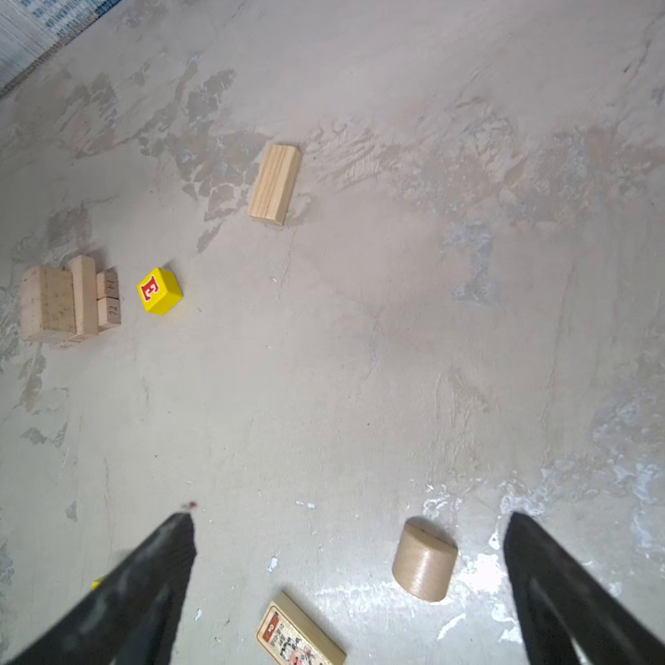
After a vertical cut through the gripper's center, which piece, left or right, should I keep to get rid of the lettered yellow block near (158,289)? right
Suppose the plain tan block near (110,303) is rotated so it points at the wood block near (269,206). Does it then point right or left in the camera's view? right
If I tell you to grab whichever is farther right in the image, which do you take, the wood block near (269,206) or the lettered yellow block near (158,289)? the wood block
